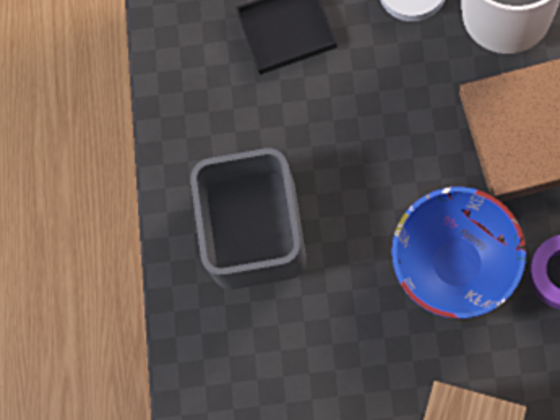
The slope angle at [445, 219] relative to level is 44°.
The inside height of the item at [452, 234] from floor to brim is 3.9cm.
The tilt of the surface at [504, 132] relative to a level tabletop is 0°.
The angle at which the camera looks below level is 75°.
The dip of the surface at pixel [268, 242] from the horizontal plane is 0°.
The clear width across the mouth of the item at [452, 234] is 9.1cm.
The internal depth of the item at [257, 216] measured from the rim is 5.3cm.
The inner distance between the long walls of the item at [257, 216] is 6.4cm.
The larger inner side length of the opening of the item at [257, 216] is 7.9cm.
